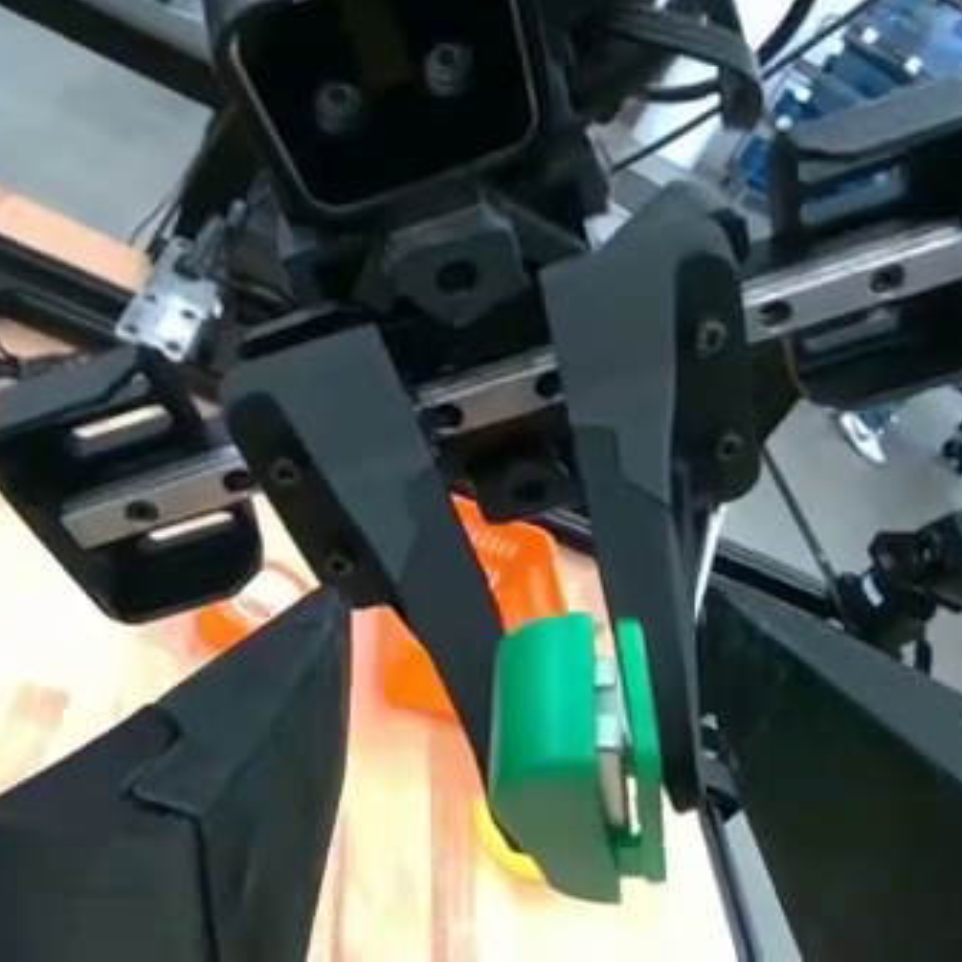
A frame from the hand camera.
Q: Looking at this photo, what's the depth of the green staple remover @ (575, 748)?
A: ~9 centimeters
